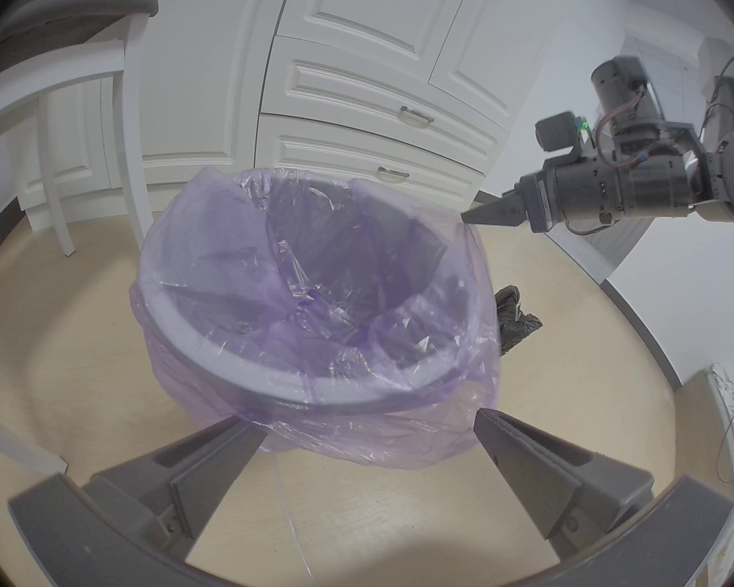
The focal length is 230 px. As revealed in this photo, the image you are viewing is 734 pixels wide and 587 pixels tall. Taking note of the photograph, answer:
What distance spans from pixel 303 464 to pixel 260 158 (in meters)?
0.64

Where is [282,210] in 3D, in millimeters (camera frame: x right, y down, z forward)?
(-85, -84, 216)

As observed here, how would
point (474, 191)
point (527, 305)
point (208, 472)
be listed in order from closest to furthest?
1. point (208, 472)
2. point (527, 305)
3. point (474, 191)

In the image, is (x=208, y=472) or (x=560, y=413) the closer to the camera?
(x=208, y=472)

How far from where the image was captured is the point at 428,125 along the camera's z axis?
564 millimetres

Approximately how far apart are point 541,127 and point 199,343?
0.920ft

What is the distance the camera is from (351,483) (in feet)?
0.74

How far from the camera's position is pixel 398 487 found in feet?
0.77

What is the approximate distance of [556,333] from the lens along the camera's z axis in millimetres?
614

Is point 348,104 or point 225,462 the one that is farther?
point 348,104

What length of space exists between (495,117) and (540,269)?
79.1 centimetres

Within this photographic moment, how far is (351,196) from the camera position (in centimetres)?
23.4

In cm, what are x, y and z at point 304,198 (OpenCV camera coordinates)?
(-6.4, -9.9, 22.3)

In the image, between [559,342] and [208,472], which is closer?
[208,472]

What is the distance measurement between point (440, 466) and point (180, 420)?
0.35m

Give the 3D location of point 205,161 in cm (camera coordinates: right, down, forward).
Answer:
(-39.9, -33.0, 44.6)

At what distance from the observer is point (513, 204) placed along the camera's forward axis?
17.1cm

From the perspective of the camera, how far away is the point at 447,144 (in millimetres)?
626

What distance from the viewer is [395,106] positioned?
0.50 m

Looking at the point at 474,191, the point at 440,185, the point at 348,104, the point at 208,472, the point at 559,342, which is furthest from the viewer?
the point at 474,191

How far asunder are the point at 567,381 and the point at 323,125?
3.047ft

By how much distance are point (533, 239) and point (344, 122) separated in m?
1.63

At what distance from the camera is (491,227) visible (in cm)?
121.1
